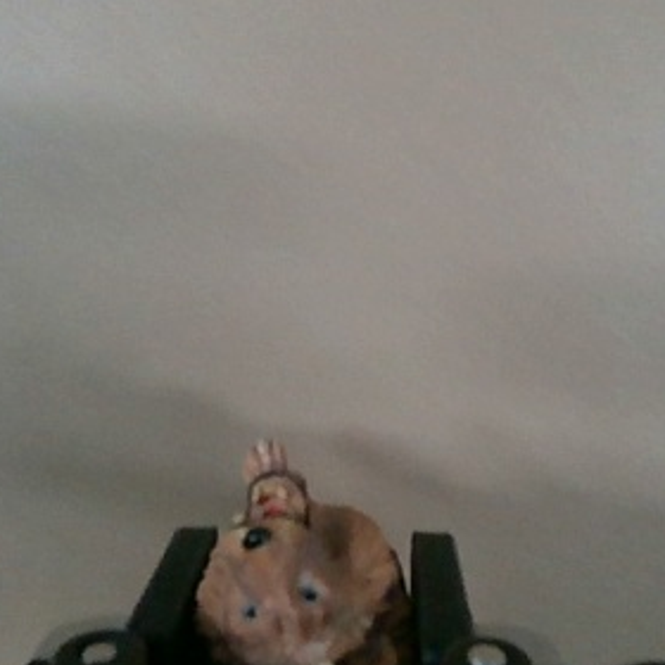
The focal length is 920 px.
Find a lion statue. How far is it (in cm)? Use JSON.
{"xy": [298, 606], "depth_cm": 12.4}
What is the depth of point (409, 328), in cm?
21.7
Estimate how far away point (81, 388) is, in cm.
22.3
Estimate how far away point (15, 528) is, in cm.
22.8
